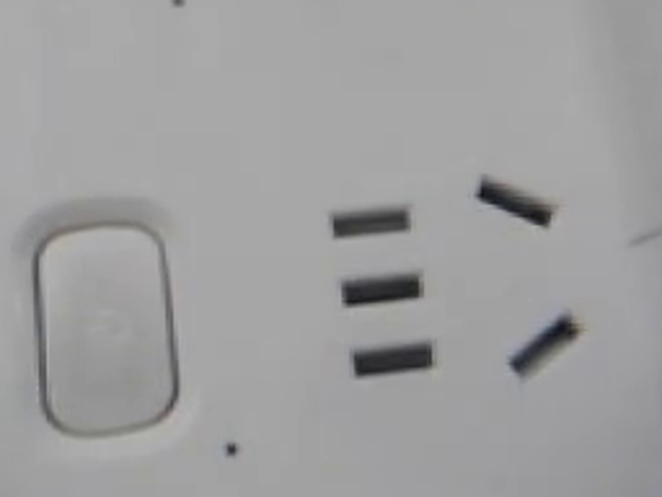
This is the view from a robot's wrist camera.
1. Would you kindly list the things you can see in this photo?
There is a pale surface with a rounded rectangular outlined part, five dark slots and a couple of small dark specks.
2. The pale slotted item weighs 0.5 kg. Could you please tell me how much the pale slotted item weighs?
The pale slotted item weighs 0.5 kg.
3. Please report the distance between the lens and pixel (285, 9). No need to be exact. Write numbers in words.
Twelve centimetres.
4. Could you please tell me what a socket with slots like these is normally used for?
Plugging in electrical devices.
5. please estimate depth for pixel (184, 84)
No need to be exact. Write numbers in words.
Twelve centimetres.
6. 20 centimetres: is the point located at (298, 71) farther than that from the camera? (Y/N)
N.
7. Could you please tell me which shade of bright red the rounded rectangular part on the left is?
It isn't red; it's pale grey or white.
